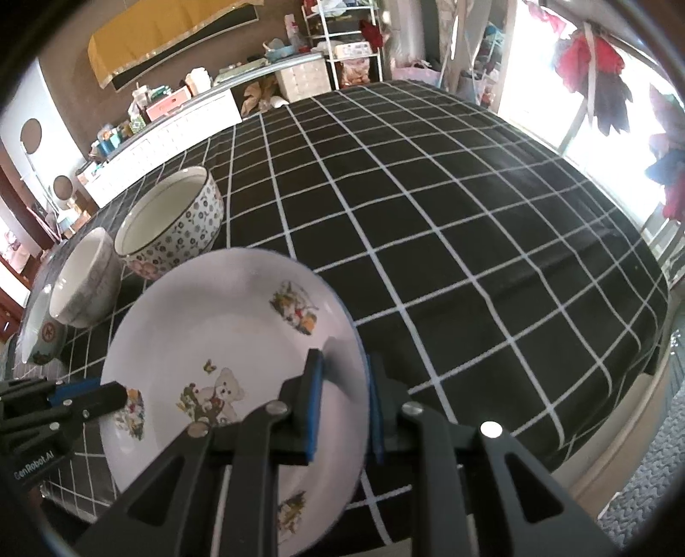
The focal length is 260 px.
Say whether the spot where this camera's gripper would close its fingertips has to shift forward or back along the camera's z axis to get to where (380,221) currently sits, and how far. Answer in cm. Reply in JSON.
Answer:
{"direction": "forward", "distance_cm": 6.1}

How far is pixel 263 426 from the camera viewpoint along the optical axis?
0.068 metres

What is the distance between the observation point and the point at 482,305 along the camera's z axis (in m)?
0.142

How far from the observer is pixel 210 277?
0.486ft

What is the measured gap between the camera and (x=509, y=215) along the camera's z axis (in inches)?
7.01

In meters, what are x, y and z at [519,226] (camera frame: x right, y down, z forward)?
(0.140, -0.051, 0.170)

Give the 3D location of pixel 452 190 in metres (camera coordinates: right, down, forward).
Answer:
(0.093, -0.087, 0.201)

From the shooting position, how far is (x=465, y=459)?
6.3 cm

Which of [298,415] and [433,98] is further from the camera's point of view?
[433,98]

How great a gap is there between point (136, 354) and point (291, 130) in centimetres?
33.4

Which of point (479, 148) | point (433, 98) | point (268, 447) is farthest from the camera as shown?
point (433, 98)

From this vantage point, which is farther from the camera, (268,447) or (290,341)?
(290,341)

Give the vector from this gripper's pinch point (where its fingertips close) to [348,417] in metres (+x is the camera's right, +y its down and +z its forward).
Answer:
(0.000, 0.015, -0.032)

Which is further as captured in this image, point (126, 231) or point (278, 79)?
point (278, 79)

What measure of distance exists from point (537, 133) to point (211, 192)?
1.637 meters

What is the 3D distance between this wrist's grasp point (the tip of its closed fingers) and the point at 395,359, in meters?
0.026

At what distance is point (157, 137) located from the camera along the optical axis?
1.001 metres

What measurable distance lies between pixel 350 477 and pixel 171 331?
14.0 centimetres

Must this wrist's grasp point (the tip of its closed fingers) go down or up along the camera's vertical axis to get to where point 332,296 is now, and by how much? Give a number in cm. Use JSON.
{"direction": "up", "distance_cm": 3.4}

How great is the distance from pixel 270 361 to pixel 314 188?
0.524 feet

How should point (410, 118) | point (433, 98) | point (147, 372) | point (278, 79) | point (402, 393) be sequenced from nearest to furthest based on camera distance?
1. point (402, 393)
2. point (147, 372)
3. point (410, 118)
4. point (433, 98)
5. point (278, 79)

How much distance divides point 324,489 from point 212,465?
0.167ft

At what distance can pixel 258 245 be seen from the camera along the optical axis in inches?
7.74

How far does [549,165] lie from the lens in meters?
0.212

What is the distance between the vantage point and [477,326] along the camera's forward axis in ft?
0.444

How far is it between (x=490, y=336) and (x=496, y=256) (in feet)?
0.202

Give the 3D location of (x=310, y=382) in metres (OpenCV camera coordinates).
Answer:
(-0.013, 0.034, 0.093)
